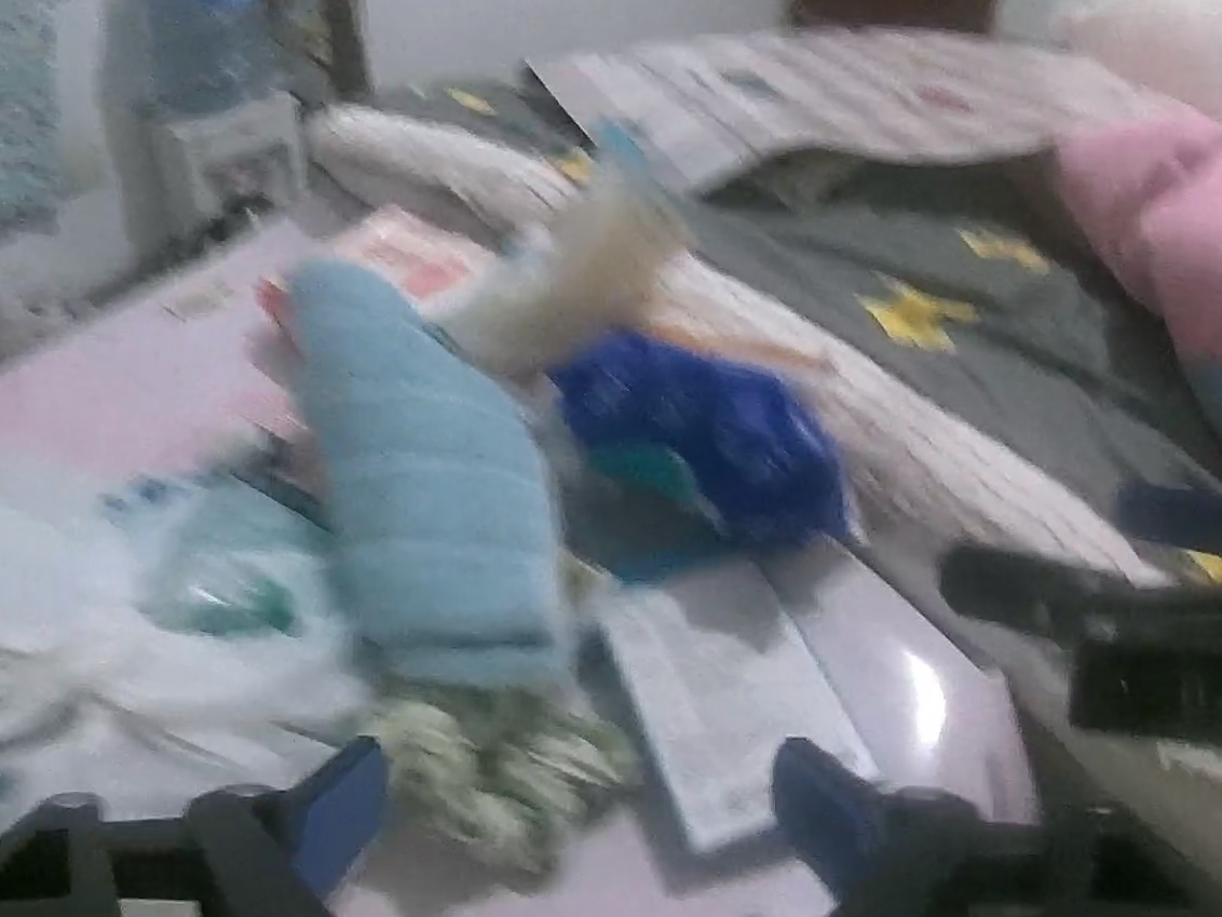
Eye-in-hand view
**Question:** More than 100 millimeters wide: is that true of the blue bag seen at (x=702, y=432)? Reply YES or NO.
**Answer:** NO.

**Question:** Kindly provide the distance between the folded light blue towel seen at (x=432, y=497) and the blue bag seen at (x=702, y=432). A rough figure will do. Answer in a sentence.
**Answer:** The vector from the folded light blue towel to the blue bag seen at (x=702, y=432) has a length of 103 millimeters.

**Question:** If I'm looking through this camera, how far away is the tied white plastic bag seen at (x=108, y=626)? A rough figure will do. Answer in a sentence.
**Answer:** The depth of the tied white plastic bag seen at (x=108, y=626) is 208 millimeters.

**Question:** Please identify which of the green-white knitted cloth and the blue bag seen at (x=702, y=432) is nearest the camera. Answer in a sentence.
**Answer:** Comparing how far the green-white knitted cloth and the blue bag seen at (x=702, y=432) are from the camera, the nearer is the green-white knitted cloth.

